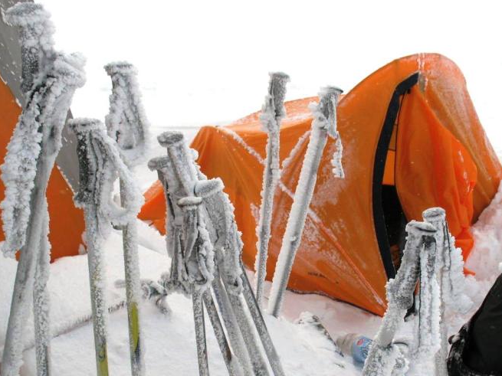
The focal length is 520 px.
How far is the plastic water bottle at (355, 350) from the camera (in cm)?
280.5
